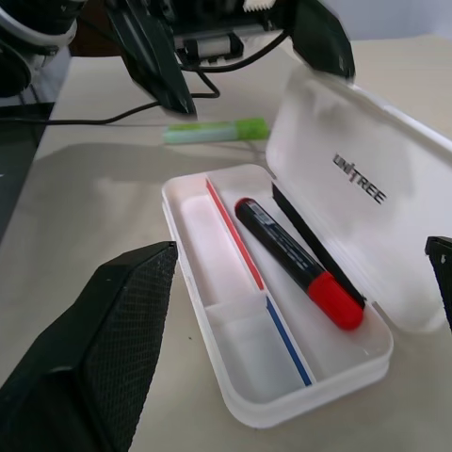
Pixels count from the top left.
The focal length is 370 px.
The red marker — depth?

9in

